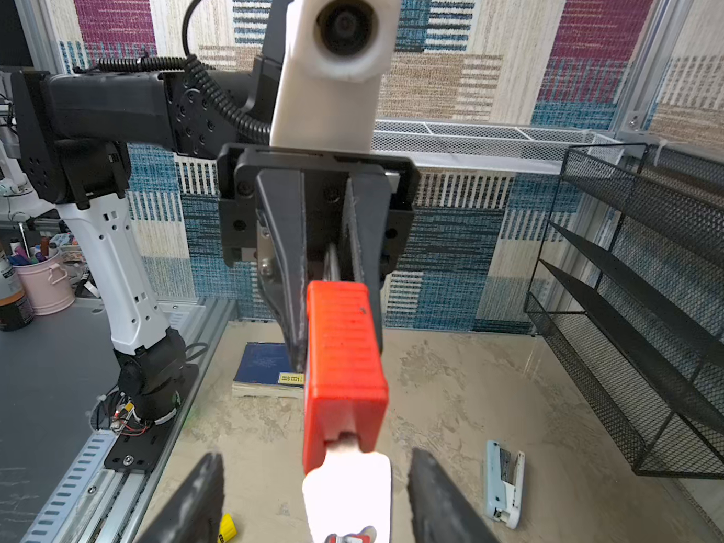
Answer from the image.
Measured sideways from the fingers, the position of the thin key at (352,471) is 0.4 inches right.
Viewed through the wrist-mounted camera, the thin key is displaced vertically from the gripper's boresight by 0.2 inches up.
